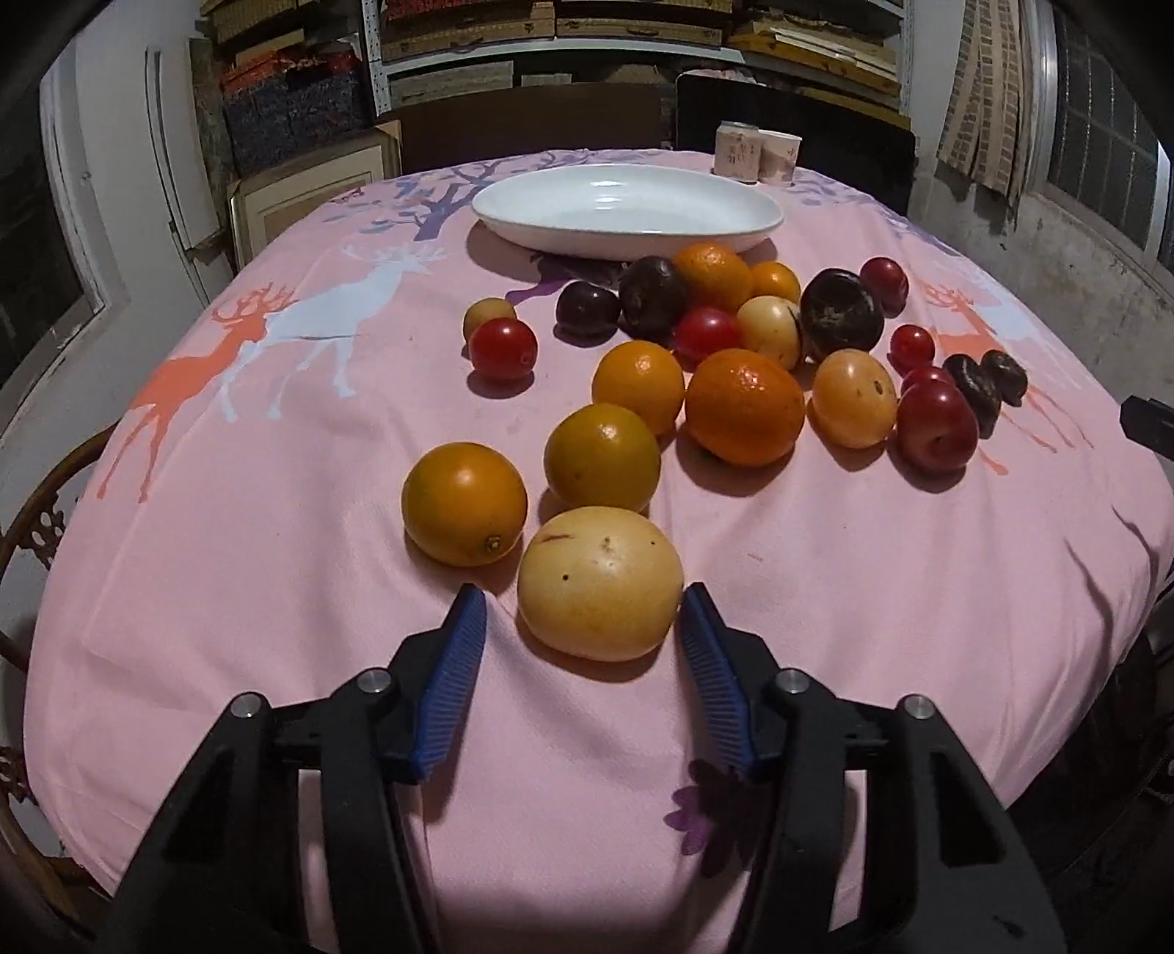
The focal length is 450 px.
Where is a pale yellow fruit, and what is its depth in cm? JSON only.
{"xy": [768, 319], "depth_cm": 18.9}
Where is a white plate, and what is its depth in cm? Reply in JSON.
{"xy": [609, 210], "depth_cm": 36.2}
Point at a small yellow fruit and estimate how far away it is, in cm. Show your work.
Location: (637, 376)
Opposite edges: (601, 360), (682, 403)
Span in pixels = sqrt((682 - 601)**2 + (403 - 360)**2) = 92 px
Physical span ~ 3.3 cm
Depth = focal length * physical span / span in pixels = 450 * 3.3 / 92 = 16.1 cm
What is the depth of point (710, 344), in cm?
19.2
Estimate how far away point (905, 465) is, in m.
0.16
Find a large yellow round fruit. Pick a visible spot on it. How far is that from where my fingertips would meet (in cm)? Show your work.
Where the fingertips would meet: at (580, 601), depth ~ 13.1 cm
Large yellow round fruit: at (601, 459), depth ~ 12.9 cm
Ahead = object depth - fingertip depth = 12.9 - 13.1 = -0.2 cm
Right of the fingertips ~ 0.6 cm
Down from the fingertips ~ -4.2 cm
Straight-line distance = sqrt(ahead**2 + right**2 + down**2) = sqrt((-0.2)**2 + 0.6**2 + (-4.2)**2) = 4.2 cm
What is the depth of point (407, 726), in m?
0.07
